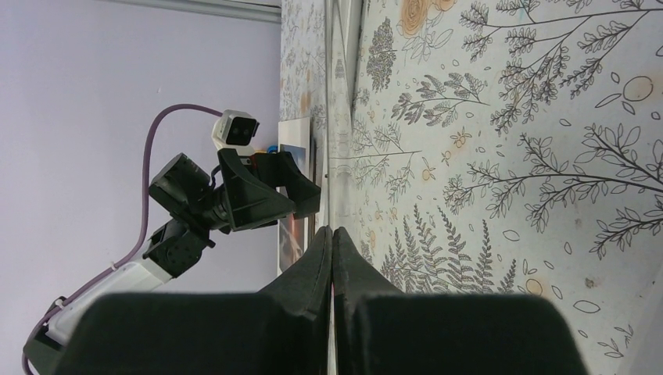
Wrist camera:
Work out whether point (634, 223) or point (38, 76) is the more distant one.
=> Point (38, 76)
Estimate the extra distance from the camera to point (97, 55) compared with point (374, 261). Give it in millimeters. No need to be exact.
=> About 396 mm
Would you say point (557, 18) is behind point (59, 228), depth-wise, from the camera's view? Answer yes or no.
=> No
